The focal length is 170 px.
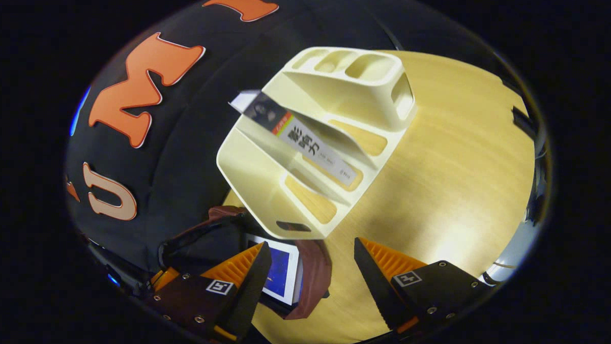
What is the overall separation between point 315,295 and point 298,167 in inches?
12.60

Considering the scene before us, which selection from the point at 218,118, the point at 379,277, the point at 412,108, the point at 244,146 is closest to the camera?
the point at 379,277

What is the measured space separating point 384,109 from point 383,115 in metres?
0.023

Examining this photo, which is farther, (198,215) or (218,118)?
(198,215)

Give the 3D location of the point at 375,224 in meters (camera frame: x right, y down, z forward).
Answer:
(0.114, 0.096, 0.237)

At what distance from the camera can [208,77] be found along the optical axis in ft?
1.038

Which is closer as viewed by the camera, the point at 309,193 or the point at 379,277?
the point at 379,277

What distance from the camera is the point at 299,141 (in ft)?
0.595

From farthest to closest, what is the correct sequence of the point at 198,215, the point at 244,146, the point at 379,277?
the point at 198,215
the point at 244,146
the point at 379,277

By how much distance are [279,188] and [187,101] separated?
1.245 feet

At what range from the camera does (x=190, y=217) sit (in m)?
0.519

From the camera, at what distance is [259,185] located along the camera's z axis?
1.091 ft

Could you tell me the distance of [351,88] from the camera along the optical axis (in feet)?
0.713

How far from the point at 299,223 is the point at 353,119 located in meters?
0.272

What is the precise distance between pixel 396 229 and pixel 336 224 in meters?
0.109

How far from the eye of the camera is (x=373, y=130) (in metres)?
0.302

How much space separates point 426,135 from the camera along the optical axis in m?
0.229

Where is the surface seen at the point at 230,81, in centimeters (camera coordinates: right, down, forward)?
(-21.7, -30.1, 37.1)

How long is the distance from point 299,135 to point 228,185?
544 mm

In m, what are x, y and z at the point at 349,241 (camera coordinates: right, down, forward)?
(0.076, 0.137, 0.251)

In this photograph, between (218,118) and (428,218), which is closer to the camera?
(428,218)

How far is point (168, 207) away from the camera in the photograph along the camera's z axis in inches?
17.30

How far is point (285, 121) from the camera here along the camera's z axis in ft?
0.521
